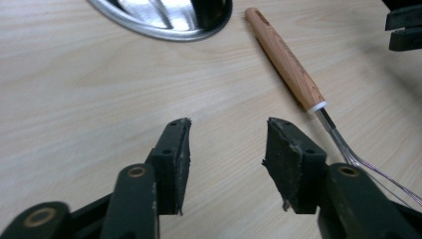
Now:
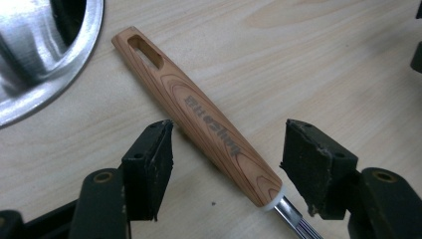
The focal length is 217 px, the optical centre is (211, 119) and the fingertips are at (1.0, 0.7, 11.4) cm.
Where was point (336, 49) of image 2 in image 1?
[343, 44]
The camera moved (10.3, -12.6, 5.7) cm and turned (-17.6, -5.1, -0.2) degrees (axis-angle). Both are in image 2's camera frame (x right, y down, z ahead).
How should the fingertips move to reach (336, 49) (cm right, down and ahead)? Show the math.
In image 1: (343, 44)
Lens distortion: small
Corrected for the turn = (343, 44) rotated by (17.6, 5.1, 0.2) degrees = (400, -51)
Shift in y = -51 - 49 = -100 px
Pixels from centre = -51 - 119 = -170 px
Depth = (focal length * move down - pixels from centre * move ahead) / shift = (217 * (-12.6) - (-170) * 5.7) / (-100) = (-2734.2 - (-969)) / (-100) = -1765.2 / (-100) = 17.7 cm
Right of the camera ~ 10.4 cm
Down from the camera ~ -5.8 cm
Offset = (right, down, depth) - fingertips = (10.4, -5.8, 17.7) - (1.0, 0.7, 11.4) = (9.4, -6.5, 6.3) cm
Between the fingers? no
